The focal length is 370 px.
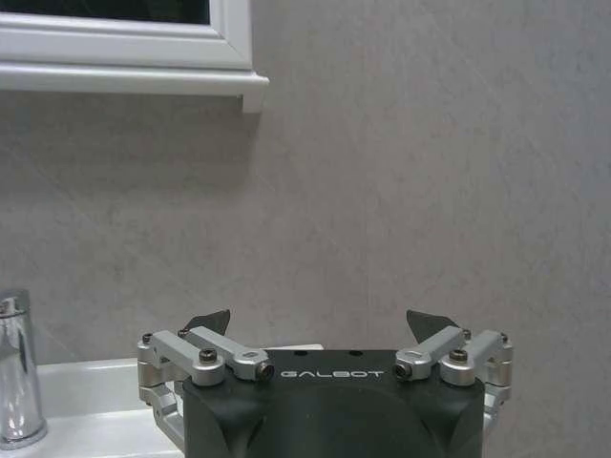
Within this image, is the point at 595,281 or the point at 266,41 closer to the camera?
the point at 266,41

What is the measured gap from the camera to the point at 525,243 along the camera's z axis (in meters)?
0.66

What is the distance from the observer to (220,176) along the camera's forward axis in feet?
1.83

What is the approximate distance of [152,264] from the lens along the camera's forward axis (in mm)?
548

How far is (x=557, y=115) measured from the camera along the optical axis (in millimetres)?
653

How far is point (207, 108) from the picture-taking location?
54.8 centimetres

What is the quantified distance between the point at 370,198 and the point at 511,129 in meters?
0.28

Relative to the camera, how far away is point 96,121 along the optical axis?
1.719 ft

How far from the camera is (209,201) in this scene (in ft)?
1.83

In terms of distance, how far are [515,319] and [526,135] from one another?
324 millimetres

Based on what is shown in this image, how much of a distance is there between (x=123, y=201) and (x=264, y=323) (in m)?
0.28

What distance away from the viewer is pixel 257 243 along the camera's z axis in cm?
57.3

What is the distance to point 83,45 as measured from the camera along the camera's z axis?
1.359 ft

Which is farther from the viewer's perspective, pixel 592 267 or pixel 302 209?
pixel 592 267

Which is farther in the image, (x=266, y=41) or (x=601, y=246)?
(x=601, y=246)

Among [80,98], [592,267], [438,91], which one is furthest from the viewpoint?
[592,267]

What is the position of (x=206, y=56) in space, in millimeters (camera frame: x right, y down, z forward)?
(-110, -209, 437)

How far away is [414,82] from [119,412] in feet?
2.19

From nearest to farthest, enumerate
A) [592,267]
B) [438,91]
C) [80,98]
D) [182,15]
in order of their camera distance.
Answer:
[182,15]
[80,98]
[438,91]
[592,267]

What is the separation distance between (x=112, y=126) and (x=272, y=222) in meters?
0.27

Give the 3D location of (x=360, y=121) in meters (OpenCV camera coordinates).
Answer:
(0.095, -0.177, 0.589)

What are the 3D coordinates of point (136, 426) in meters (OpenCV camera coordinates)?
(-0.219, 0.258, 0.496)
